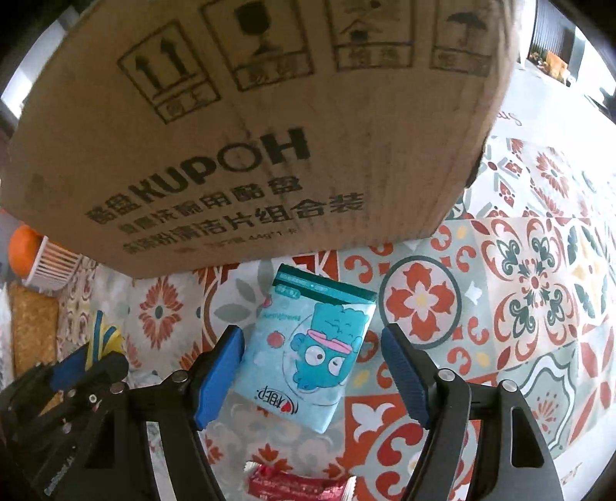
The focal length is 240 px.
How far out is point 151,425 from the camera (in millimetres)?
125

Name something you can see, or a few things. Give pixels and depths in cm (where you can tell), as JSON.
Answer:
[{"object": "cartoon fish", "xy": [312, 347], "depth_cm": 9.9}, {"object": "box", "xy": [246, 127], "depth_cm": 5.1}, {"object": "patterned tablecloth", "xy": [539, 289]}, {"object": "red wrapped packet", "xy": [300, 486]}]

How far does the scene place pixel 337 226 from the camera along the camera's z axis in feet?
0.358

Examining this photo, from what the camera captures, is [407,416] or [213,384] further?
[407,416]

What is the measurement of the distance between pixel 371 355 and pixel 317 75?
0.407 feet

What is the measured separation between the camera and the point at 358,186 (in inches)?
3.13

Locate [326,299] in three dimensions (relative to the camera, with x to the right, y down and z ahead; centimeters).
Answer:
(0.7, 1.5, 10.6)

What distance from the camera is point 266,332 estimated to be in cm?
10.5

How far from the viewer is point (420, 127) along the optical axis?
5.2cm

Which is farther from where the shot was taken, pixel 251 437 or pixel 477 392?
pixel 251 437

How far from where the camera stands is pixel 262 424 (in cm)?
11.6

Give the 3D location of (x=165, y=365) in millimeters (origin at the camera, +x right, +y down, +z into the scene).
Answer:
(-107, 73, 140)

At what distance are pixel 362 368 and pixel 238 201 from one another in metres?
0.102

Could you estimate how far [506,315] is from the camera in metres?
0.107

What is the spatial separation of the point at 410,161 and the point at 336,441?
0.454ft

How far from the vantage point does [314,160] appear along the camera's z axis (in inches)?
2.60

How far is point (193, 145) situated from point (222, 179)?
0.057ft

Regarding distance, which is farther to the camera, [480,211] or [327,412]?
[480,211]
